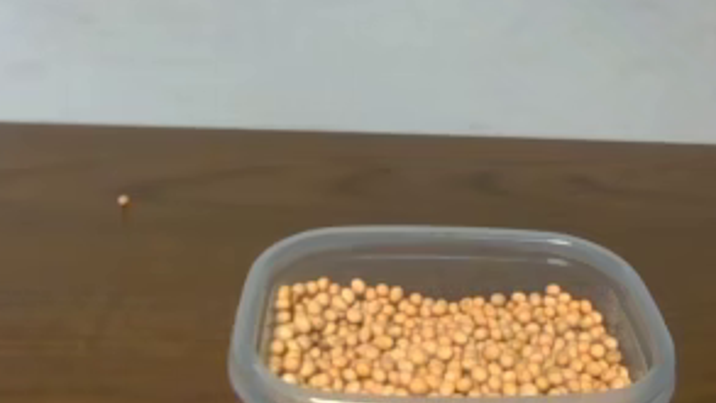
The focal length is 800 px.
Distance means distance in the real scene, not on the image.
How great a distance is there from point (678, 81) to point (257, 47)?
31.9 cm

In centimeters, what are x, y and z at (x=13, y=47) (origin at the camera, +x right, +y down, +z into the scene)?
(-23.8, -10.6, 59.6)

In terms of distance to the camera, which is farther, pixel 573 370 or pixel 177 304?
pixel 177 304

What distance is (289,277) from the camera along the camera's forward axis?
323 millimetres

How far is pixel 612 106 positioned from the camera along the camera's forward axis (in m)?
0.608

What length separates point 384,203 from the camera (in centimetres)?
51.7

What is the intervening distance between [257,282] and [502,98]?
0.352 m

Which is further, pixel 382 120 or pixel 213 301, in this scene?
pixel 382 120

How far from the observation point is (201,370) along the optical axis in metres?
0.373

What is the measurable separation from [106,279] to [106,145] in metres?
0.178

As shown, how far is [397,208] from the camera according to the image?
20.22 inches

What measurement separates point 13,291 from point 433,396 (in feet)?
0.885

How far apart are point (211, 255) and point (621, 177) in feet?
0.963

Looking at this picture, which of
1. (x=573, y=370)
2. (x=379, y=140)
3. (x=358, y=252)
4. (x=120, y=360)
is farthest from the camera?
(x=379, y=140)

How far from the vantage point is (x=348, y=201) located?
520 mm

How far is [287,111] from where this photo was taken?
2.018 feet

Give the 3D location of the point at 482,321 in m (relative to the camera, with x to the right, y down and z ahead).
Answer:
(0.050, 0.048, 0.313)

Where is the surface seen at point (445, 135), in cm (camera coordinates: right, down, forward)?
(7.0, -5.1, 61.7)

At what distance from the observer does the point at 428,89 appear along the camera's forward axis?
60.5 centimetres

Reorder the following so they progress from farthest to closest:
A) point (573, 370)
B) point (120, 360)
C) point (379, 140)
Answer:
point (379, 140) > point (120, 360) > point (573, 370)

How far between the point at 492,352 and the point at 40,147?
410mm

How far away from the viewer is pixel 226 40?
59.2cm

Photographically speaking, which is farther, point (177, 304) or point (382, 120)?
point (382, 120)
